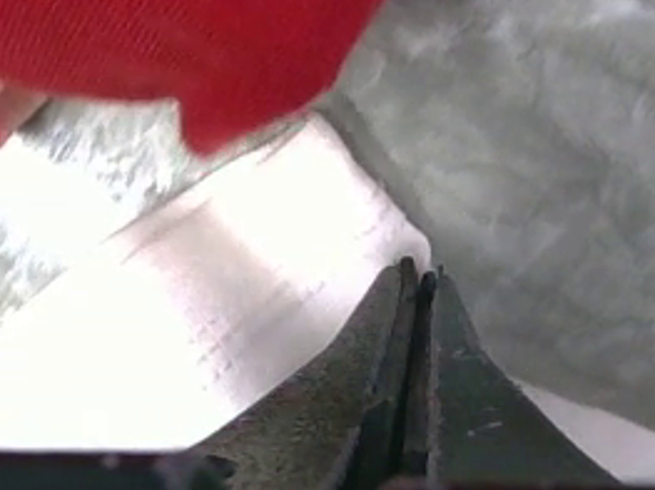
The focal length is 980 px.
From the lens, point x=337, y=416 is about 0.091 metres away.
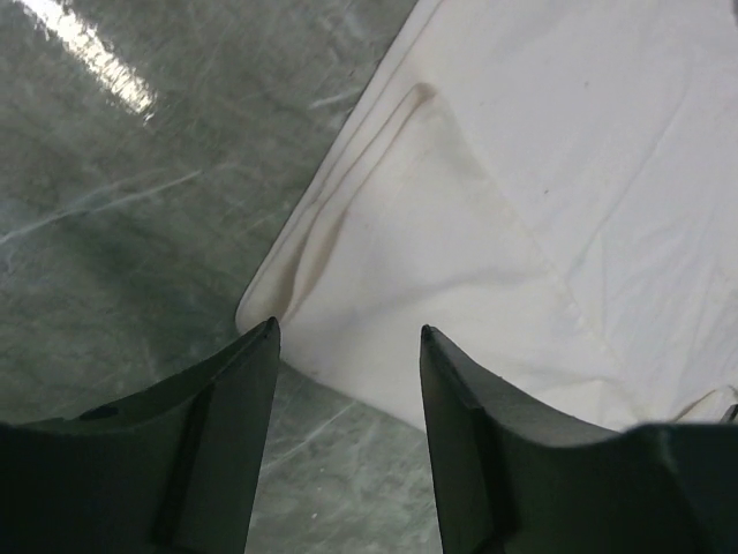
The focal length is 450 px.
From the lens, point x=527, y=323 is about 0.285 metres away.
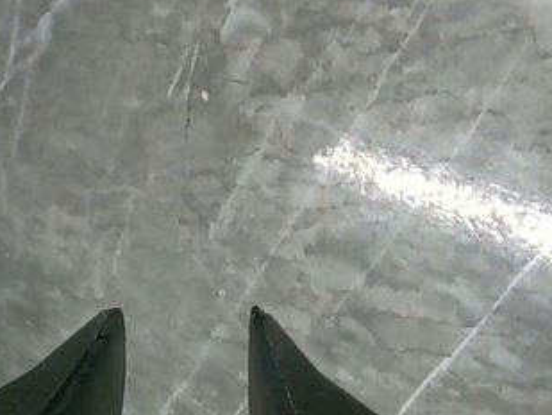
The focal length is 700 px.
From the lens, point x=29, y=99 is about 0.377 metres away.
